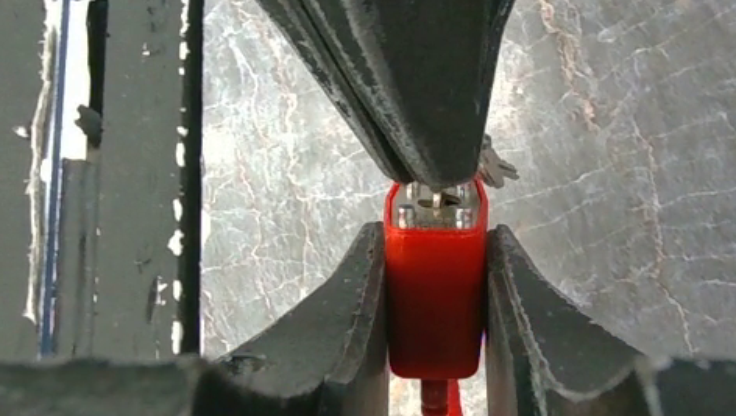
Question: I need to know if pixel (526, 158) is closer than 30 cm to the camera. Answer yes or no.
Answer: yes

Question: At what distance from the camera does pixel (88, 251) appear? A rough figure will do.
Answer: 27 cm

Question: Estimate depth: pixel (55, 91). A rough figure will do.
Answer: 29 cm

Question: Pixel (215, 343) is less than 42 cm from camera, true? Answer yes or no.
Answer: yes

